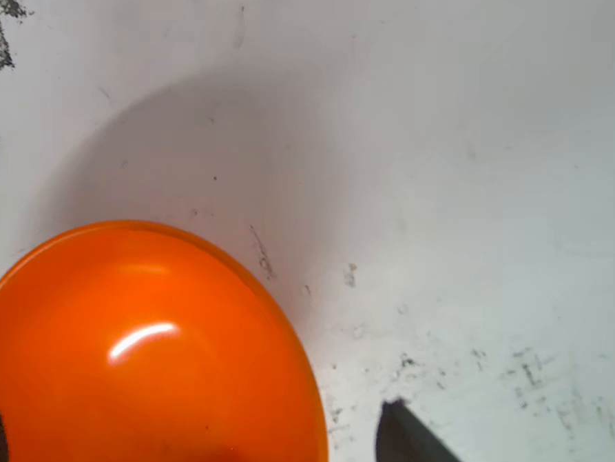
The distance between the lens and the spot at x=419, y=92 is 0.188 m.
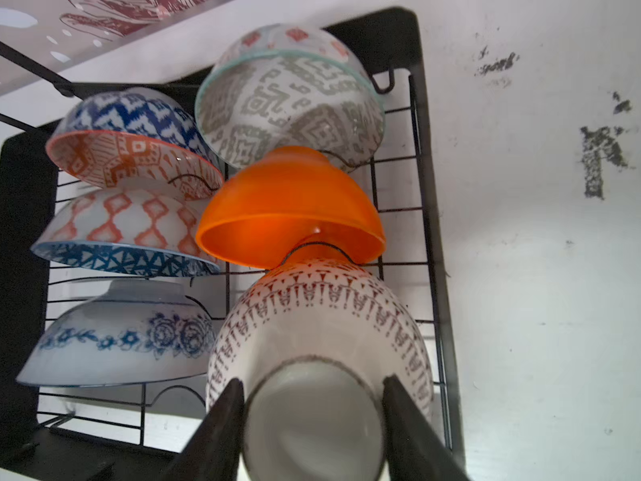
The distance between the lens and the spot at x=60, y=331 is 0.151 m.
